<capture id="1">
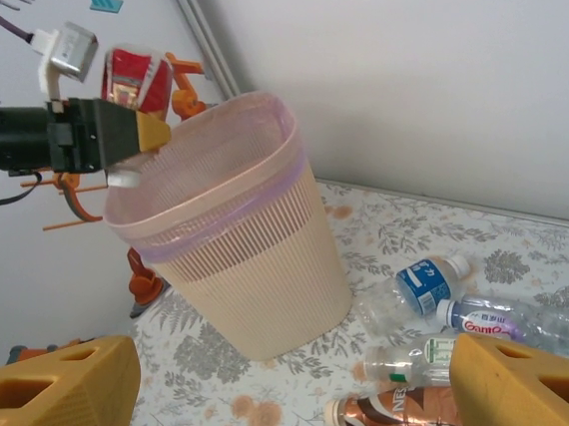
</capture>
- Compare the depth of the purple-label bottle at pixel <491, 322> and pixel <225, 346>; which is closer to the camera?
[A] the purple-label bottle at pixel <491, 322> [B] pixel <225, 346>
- [A]
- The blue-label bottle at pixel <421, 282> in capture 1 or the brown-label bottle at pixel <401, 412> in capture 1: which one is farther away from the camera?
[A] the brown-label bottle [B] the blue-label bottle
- [B]
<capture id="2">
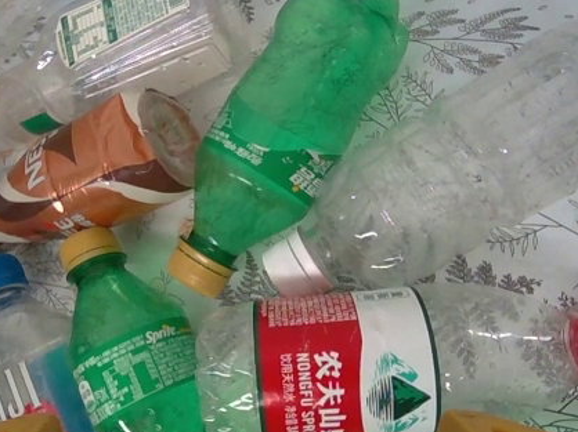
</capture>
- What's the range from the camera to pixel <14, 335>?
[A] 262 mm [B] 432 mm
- [A]
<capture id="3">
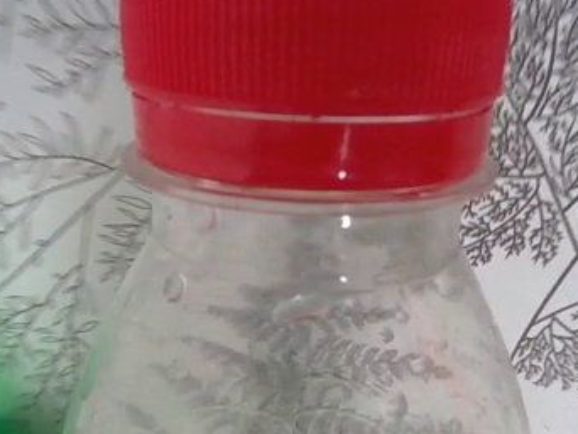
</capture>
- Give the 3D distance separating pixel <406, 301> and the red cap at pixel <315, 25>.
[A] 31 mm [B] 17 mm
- [A]
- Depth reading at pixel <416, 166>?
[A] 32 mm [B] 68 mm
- [B]
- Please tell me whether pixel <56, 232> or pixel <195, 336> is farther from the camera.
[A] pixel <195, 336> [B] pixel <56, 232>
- [B]
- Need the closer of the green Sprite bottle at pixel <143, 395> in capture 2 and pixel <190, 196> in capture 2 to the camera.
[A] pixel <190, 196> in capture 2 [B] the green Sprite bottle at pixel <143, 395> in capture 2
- [B]
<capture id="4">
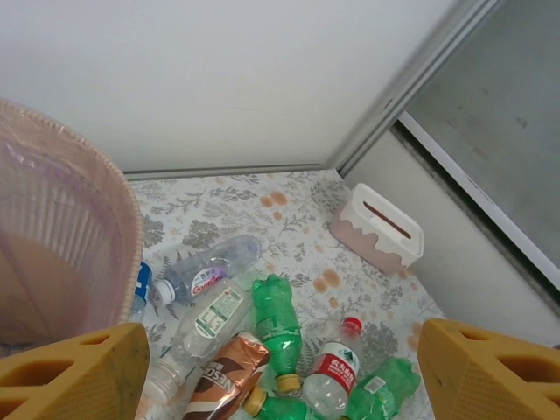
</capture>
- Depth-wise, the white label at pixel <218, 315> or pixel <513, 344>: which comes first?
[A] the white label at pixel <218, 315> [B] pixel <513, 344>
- [B]
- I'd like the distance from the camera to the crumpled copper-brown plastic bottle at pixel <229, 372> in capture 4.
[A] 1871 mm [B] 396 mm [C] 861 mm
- [B]
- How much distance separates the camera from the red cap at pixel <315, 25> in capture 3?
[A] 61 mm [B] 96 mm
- [A]
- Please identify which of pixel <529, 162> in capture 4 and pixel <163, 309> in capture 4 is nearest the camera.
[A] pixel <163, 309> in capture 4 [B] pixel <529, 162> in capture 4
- [A]
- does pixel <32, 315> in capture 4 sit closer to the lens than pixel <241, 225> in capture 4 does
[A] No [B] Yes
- [B]
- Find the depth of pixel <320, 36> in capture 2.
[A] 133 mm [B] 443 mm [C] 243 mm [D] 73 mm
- [C]
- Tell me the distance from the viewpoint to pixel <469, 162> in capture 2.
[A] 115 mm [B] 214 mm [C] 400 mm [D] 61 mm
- [B]
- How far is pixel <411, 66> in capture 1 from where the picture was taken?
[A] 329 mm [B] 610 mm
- [B]
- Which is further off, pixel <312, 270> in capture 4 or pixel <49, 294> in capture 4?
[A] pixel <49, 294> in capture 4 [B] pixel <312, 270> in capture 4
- [B]
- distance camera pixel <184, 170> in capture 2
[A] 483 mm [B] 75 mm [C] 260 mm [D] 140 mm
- [C]
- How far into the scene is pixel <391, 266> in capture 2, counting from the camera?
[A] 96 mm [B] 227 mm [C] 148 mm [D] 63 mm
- [B]
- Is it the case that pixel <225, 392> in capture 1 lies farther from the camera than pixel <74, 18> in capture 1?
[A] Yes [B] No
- [B]
